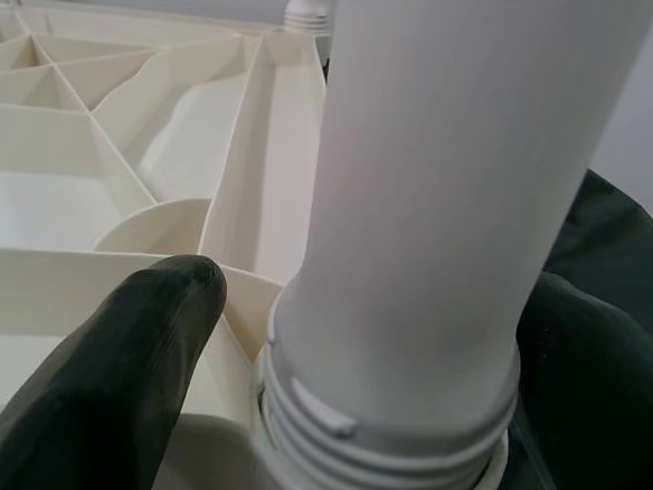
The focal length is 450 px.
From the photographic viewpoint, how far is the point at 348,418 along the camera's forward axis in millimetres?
65

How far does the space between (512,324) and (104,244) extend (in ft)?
0.330

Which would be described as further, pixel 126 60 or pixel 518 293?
pixel 126 60

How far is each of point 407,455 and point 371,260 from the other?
0.030 meters

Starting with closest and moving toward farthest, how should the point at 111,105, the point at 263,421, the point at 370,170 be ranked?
the point at 370,170
the point at 263,421
the point at 111,105

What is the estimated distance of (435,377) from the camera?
0.064 metres

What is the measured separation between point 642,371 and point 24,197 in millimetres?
230

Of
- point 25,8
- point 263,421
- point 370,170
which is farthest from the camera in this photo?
point 25,8

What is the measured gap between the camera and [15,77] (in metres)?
0.240

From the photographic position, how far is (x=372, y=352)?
0.201ft

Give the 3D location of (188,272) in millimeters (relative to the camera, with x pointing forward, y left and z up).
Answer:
(81, 25, -5)

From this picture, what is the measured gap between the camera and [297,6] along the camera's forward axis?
1.477 ft

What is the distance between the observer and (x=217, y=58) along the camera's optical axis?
1.225 ft

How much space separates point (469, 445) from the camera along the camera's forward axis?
6.8cm

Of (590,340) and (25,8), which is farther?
(25,8)

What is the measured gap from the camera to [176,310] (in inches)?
2.79

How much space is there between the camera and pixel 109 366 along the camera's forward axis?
5.7 centimetres

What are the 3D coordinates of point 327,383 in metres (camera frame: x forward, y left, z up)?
(0.066, 0.000, -0.020)

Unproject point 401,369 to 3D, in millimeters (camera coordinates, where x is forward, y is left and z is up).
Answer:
(63, -10, -17)

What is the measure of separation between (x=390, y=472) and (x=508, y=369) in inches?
0.92

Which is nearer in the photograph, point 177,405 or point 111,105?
point 177,405

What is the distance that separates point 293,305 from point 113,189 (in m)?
0.170

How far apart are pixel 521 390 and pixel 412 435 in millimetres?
22
